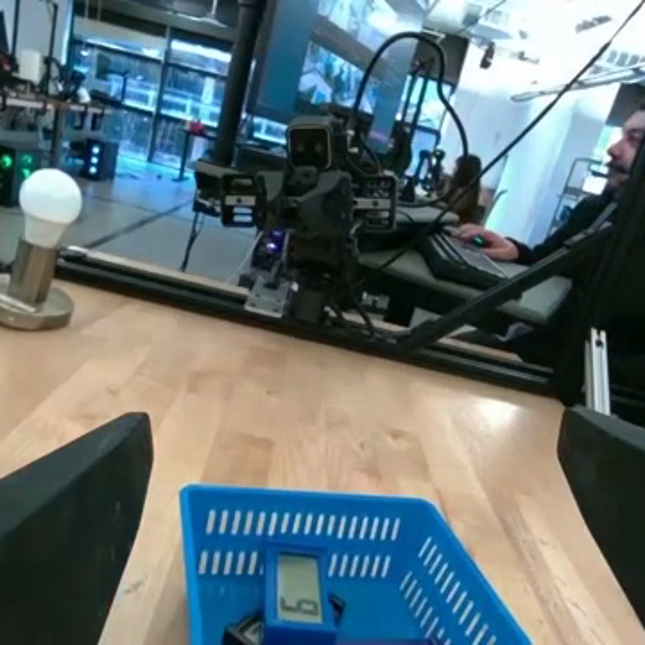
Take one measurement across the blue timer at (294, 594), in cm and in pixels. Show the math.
Actual size ≈ 3.1 cm
Opposite edges: (266, 594), (326, 594)
Size in the image = 326 - 266 = 60 px
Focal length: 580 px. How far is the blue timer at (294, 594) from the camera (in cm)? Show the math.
Distance = focal length × actual size / size in the image = 580 × 3.1 / 60 = 30.0 cm
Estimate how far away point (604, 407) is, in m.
0.706
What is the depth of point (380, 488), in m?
0.466
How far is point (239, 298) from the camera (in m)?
0.804
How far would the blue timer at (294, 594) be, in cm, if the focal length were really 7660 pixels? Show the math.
Distance = focal length × actual size / size in the image = 7660 × 3.1 / 60 = 395.8 cm
